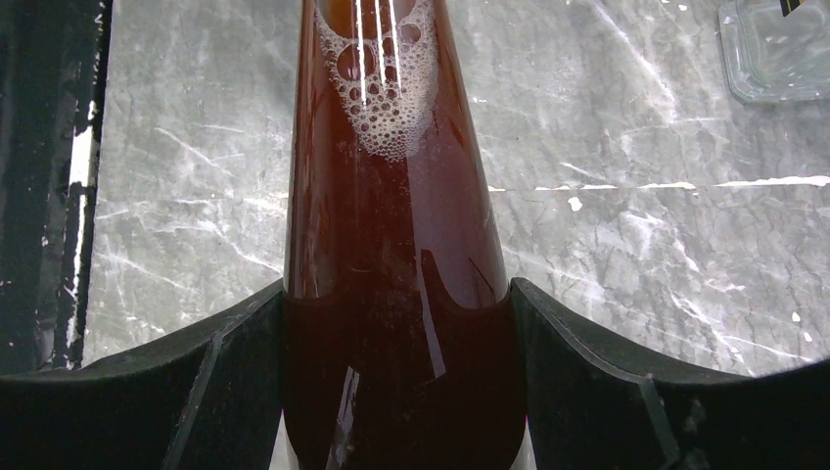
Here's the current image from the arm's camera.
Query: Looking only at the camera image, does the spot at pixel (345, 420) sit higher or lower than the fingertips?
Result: lower
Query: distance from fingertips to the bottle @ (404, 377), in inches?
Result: 2.0 inches
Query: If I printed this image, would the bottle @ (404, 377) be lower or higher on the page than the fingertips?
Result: lower
